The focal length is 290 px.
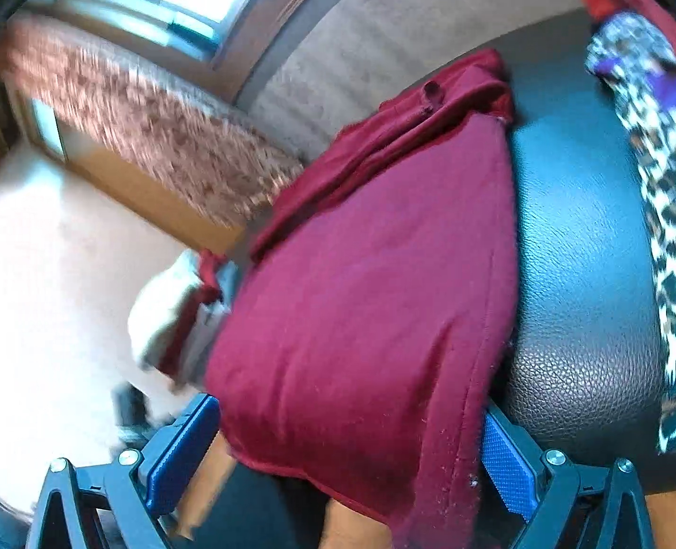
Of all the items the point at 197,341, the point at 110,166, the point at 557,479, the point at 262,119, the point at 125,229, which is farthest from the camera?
the point at 125,229

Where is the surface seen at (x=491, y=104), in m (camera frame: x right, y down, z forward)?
(0.119, -0.139, 0.179)

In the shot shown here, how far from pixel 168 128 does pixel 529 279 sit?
3.042 ft

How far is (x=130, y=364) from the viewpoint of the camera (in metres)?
1.29

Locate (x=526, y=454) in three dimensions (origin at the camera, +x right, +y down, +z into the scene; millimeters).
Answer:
(55, 50, 58)

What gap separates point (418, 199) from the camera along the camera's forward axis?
0.641 feet

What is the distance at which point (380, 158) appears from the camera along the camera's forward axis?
0.864 feet

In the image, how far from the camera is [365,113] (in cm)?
72.0

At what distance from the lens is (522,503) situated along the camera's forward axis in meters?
0.05

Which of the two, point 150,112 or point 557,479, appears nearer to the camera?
point 557,479

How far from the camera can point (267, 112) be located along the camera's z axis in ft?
2.57

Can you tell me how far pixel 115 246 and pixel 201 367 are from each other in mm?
1462

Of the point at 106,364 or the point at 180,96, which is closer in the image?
the point at 180,96

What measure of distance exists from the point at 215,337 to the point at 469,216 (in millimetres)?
486

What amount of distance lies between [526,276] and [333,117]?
0.80m

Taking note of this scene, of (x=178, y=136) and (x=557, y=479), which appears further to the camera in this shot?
(x=178, y=136)

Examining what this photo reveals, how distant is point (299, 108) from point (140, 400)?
0.81m

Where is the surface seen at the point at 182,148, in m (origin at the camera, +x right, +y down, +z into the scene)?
(-0.470, -0.398, 0.740)

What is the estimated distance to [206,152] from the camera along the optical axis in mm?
754

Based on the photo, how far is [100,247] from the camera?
1.32m

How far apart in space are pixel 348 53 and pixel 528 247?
2.332 ft

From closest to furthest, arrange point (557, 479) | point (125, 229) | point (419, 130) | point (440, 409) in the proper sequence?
point (557, 479) → point (440, 409) → point (419, 130) → point (125, 229)

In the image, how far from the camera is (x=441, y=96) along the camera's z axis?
0.23m
